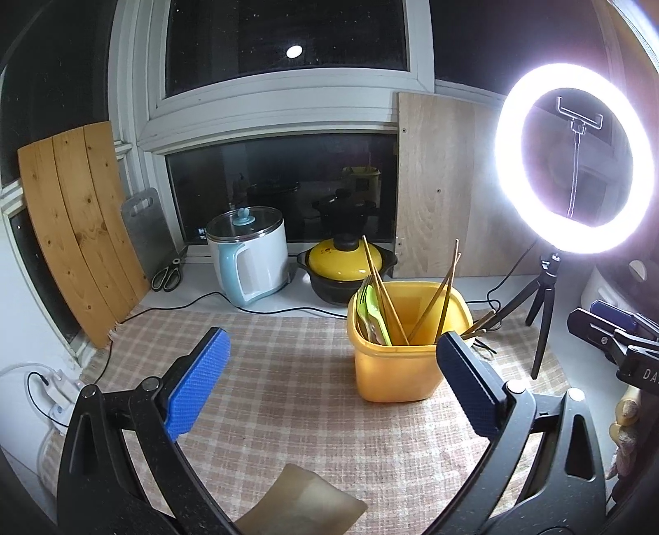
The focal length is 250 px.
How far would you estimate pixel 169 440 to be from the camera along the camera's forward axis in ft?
0.14

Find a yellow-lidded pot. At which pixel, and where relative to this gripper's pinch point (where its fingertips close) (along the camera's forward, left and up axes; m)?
[346, 264], offset (0.328, -0.028, 0.029)

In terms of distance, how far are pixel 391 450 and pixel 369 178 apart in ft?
1.82

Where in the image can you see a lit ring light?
[574, 157]

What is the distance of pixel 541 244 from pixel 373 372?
606 millimetres

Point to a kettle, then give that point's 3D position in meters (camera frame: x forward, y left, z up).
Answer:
(251, 255), at (0.457, 0.147, 0.009)

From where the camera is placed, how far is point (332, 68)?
16.11 inches

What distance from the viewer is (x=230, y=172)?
58.8 cm

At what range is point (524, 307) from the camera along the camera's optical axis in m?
0.45

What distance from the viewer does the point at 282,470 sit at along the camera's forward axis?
0.738 feet

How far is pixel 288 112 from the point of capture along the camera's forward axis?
1.495 feet

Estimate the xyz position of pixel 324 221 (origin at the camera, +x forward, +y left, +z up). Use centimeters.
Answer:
(65.2, 1.5, 10.1)

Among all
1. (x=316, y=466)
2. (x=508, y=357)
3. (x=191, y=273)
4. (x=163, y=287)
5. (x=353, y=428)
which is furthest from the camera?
(x=191, y=273)

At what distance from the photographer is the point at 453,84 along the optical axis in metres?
0.44

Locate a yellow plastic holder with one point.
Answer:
[397, 366]

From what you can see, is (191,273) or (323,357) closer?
(323,357)

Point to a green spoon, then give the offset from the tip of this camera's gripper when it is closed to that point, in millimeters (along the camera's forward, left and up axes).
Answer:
(377,315), offset (184, -59, -35)

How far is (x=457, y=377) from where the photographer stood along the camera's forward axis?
79 mm

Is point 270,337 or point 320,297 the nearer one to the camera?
point 270,337

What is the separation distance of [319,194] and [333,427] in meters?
0.51

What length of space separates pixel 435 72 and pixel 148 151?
28.99 inches

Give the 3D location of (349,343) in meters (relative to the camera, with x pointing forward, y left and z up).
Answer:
(0.412, -0.031, -0.140)
